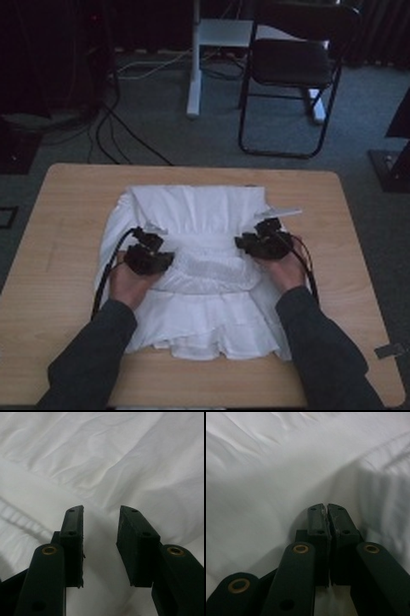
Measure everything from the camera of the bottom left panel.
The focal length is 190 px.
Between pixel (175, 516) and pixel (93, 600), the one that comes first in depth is pixel (93, 600).
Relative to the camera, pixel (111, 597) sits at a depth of 0.141 m.
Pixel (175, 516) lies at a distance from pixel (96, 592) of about 0.092 m.
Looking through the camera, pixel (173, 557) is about 0.072 m away.
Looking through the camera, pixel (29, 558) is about 0.150 m away.
